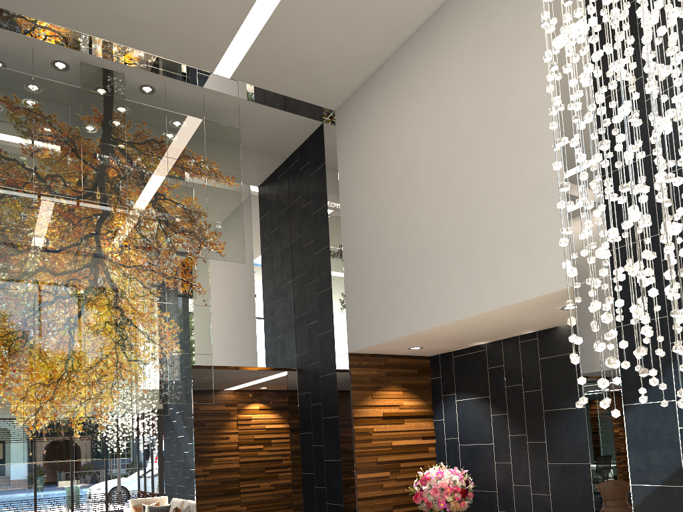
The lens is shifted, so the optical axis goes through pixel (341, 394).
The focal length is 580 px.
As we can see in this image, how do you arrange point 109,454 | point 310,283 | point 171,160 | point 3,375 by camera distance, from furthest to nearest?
point 310,283, point 171,160, point 109,454, point 3,375

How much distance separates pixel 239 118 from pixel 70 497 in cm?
513

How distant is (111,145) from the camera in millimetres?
6253

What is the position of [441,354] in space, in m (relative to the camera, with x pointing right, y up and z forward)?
(1.31, 0.52, 7.57)

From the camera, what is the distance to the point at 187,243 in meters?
6.60

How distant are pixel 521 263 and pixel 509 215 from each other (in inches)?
17.9

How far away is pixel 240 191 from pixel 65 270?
7.55 feet

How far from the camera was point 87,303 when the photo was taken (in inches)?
235

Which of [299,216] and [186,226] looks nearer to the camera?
[186,226]

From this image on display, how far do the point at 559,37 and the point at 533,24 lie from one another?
13.5 inches

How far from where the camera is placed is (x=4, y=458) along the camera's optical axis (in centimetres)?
543

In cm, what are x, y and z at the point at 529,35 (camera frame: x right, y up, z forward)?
(156, 297, 475)

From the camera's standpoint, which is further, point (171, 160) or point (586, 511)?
point (171, 160)

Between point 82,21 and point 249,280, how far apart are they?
3377 millimetres

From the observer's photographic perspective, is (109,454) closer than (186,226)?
Yes

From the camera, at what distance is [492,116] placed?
510 cm

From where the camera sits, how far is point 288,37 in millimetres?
6000

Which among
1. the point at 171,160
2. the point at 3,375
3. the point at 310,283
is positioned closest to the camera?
the point at 3,375

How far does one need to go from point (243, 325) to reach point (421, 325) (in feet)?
9.60

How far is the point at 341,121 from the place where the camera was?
23.7 feet

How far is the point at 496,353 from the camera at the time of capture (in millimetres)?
6755

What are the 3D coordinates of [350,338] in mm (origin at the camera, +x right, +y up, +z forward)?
(110, 684, 7052)

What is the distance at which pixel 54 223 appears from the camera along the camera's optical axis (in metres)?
5.87
